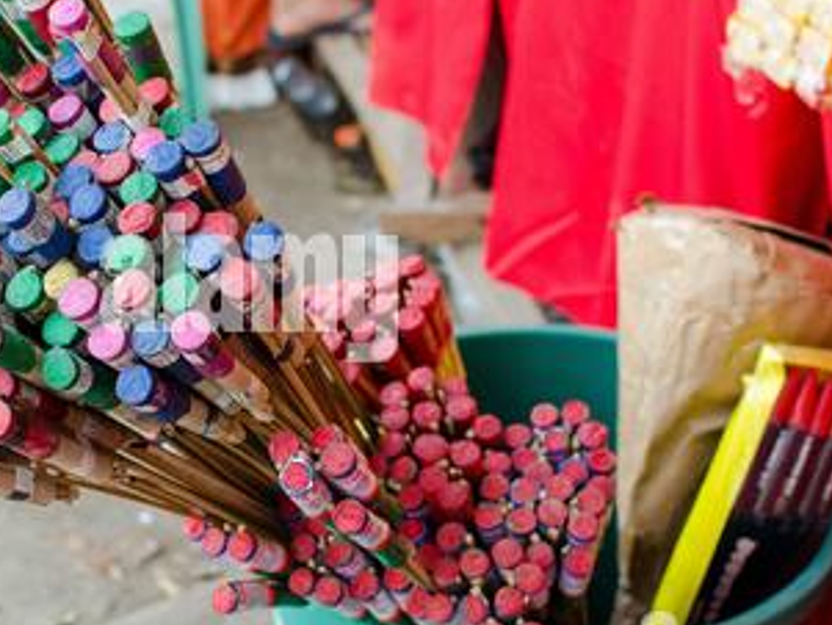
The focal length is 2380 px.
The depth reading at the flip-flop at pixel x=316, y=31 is 3.60 m.
